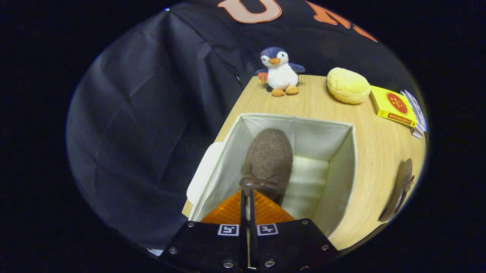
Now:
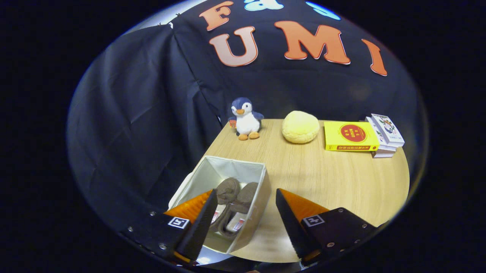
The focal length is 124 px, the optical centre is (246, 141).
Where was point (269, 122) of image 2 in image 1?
[306, 78]
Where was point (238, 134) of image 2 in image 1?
[270, 89]
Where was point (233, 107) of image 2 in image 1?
[264, 56]
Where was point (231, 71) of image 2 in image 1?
[250, 28]
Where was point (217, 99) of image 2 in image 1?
[234, 58]
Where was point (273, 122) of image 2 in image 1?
[310, 78]
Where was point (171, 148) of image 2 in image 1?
[185, 118]
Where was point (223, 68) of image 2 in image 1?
[239, 26]
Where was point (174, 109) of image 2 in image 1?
[183, 72]
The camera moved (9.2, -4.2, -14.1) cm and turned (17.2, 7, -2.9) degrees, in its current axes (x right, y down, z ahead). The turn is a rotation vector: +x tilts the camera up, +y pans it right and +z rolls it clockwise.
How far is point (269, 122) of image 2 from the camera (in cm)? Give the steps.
Same point in image 1: (306, 78)
Lens distortion: too large to triangulate
Depth by eye ≈ 67.5 cm
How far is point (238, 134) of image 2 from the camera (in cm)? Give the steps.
Same point in image 1: (270, 89)
Lens distortion: too large to triangulate
Depth by eye ≈ 67.6 cm
